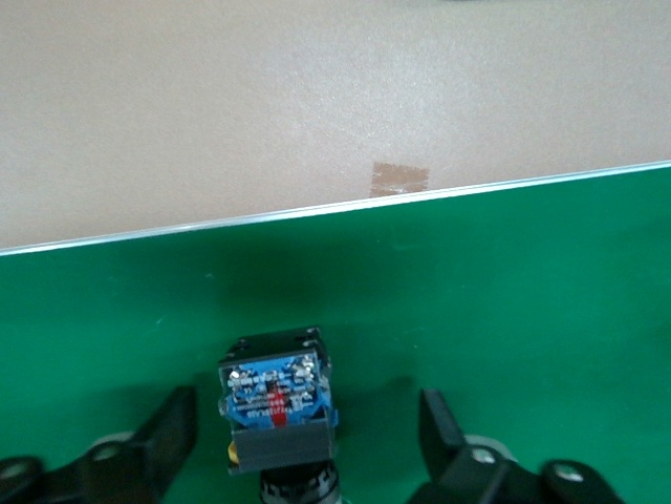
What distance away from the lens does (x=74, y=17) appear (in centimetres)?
19.6

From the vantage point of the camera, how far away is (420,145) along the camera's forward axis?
0.689 ft

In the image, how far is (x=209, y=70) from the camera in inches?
7.95

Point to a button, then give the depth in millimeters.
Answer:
(278, 404), 124 millimeters

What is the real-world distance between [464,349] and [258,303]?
81 millimetres

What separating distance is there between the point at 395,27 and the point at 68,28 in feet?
0.527

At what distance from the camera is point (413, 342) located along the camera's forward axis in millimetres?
155

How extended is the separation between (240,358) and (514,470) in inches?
3.26

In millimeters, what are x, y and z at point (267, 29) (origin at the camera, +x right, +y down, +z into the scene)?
(-35, -110, 199)

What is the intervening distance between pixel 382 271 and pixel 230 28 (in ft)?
0.475

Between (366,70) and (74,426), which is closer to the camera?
(74,426)

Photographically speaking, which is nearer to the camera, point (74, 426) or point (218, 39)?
point (74, 426)

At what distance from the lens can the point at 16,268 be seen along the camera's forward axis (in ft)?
0.481

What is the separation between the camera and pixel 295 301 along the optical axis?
5.95 inches

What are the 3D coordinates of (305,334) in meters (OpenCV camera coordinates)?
(-0.011, 0.028, 0.142)

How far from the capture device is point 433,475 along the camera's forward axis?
0.419 ft

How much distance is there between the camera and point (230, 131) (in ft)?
0.680
